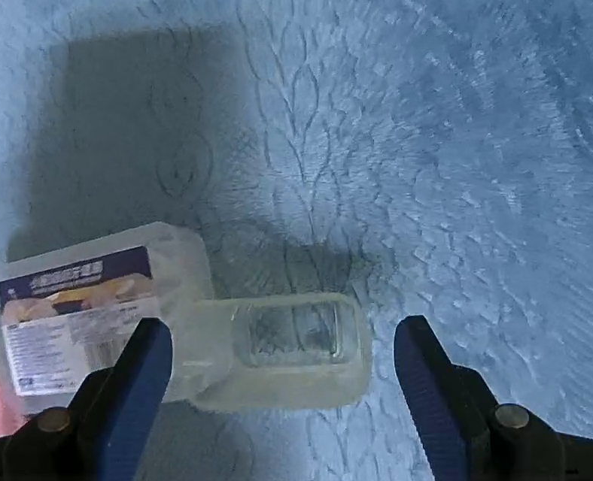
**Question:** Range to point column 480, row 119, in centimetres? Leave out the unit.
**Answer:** 16.3

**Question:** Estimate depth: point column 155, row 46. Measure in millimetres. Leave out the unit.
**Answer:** 181

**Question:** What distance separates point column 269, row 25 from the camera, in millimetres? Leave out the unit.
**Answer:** 176

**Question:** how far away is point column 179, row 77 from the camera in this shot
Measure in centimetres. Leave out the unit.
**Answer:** 17.8

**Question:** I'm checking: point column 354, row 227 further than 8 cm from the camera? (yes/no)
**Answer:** yes

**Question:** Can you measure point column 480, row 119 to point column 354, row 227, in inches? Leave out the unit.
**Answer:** 2.5

